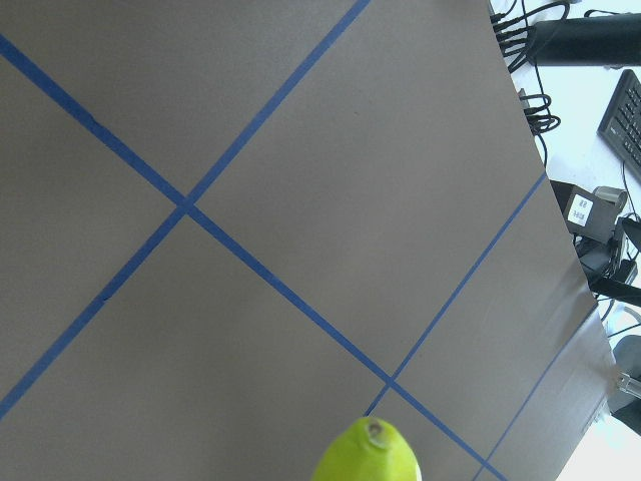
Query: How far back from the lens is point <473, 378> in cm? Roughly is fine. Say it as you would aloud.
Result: Seventy-seven centimetres
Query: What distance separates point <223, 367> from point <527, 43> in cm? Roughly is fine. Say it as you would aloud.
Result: Sixty-five centimetres
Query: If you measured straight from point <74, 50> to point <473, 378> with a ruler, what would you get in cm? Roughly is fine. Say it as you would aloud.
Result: Seventy-one centimetres
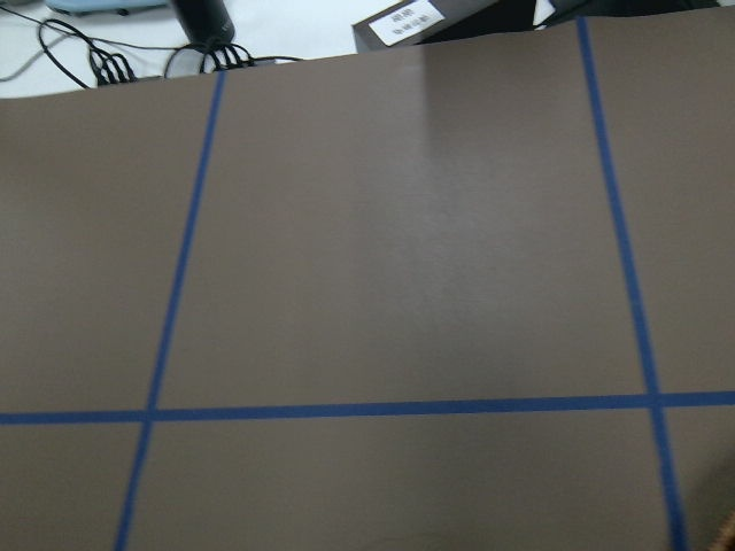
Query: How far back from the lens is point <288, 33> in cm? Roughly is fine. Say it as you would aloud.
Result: Seventy-four centimetres
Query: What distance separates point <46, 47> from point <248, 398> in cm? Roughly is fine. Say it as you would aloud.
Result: Seventy centimetres
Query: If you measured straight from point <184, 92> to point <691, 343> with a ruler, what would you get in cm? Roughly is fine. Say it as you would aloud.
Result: Fifty-five centimetres
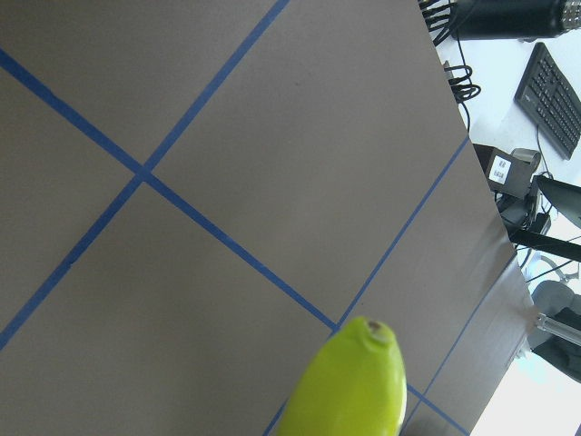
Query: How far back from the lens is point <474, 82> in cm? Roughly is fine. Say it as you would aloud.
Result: Eighty-seven centimetres
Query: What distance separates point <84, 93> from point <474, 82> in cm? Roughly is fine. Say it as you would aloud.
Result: Seventy-eight centimetres
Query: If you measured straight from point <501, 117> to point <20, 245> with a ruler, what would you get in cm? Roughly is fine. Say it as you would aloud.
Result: Ninety-eight centimetres
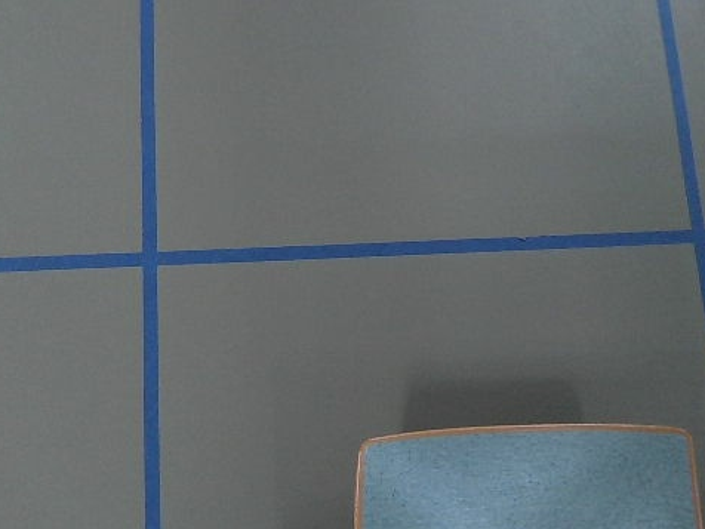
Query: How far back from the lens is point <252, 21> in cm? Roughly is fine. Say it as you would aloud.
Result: Fifty-two centimetres
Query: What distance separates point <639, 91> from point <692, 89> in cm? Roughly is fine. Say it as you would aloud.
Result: Four centimetres
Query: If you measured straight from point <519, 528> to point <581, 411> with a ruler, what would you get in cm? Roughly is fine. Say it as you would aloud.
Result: Eleven centimetres
